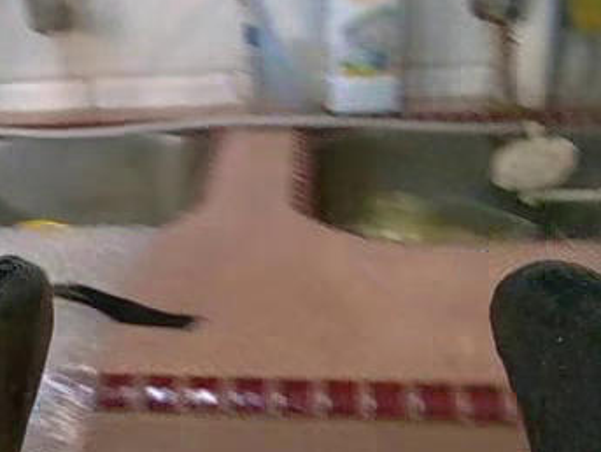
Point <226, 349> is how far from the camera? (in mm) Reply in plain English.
About 329 millimetres.
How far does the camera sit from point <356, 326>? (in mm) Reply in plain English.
That's 348 millimetres.
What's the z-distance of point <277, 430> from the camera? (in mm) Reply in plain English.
That's 298 millimetres.
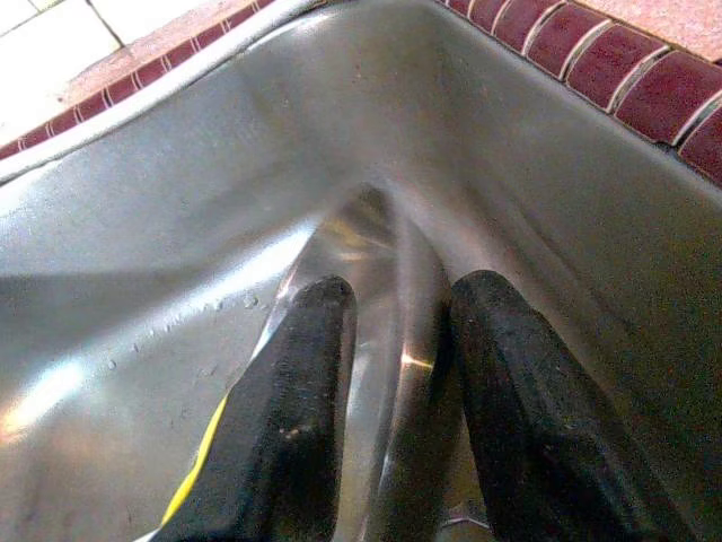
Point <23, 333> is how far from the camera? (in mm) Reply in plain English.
About 307 millimetres.
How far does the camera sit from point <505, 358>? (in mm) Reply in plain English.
That's 67 millimetres.
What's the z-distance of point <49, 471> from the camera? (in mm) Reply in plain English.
That's 296 millimetres.
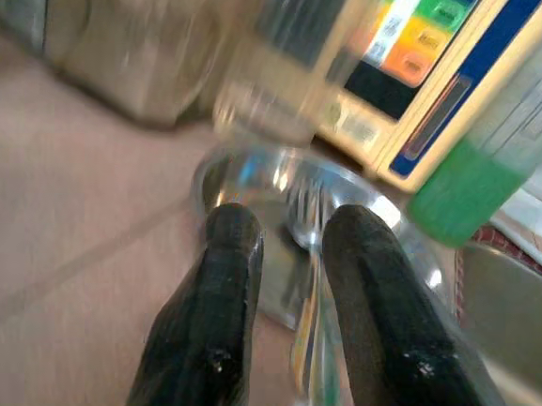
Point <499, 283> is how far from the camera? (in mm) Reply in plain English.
About 409 millimetres.
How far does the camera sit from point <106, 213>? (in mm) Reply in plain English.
That's 193 millimetres.
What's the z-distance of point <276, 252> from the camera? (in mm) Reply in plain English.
That's 220 millimetres.
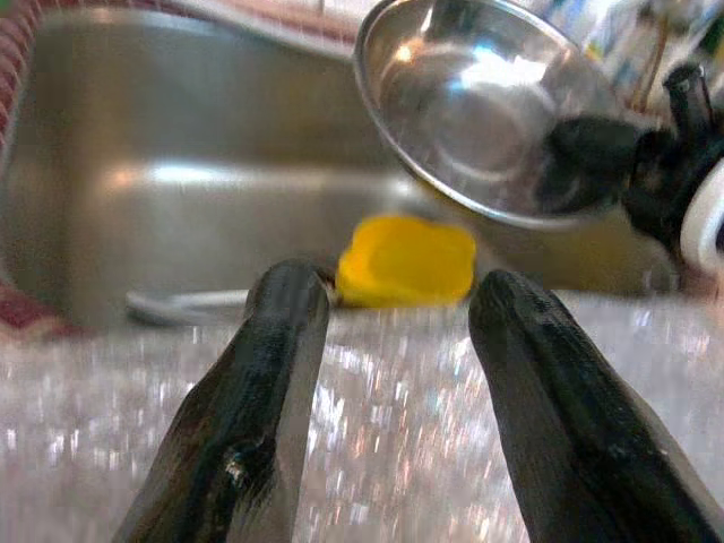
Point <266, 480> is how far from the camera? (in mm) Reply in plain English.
About 57 millimetres.
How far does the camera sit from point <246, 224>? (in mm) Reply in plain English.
That's 415 millimetres.
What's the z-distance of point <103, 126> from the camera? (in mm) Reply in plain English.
That's 342 millimetres.
